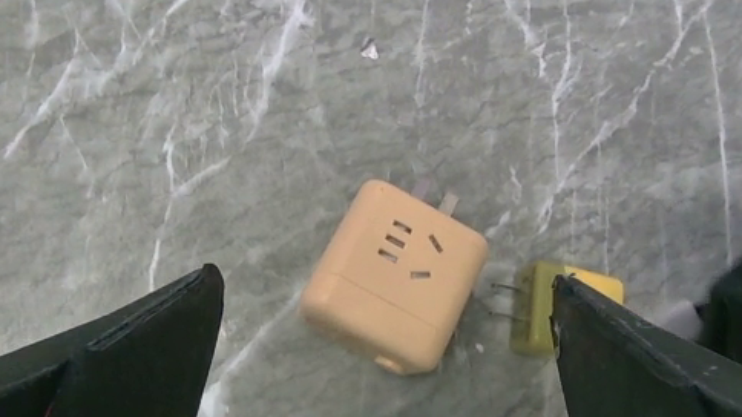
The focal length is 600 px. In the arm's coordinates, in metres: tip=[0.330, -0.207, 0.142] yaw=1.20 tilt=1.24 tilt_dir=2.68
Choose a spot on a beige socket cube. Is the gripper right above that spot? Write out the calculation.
Beige socket cube: pixel (388, 288)
Going straight down, the gripper lands at: (342, 331)
Offset right in the picture ≈ 0.015 m
Offset up in the picture ≈ 0.016 m
Picture right, in the arm's axes = (cos(yaw), sin(yaw)) = (cos(1.20), sin(1.20)) = (0.362, 0.932)
Picture up, in the arm's axes = (-sin(yaw), cos(yaw)) = (-0.932, 0.362)
Move = offset right × picture right + offset up × picture up = 0.015 × (0.362, 0.932) + 0.016 × (-0.932, 0.362) = (-0.009, 0.020) m
New position = tip + move = (0.330, -0.207) + (-0.009, 0.020) = (0.321, -0.187) m
Distance to move = √((-0.009)² + 0.020²) = 0.022 m
Lined up (within 0.02 m)? 0.022 ≥ 0.02, so no
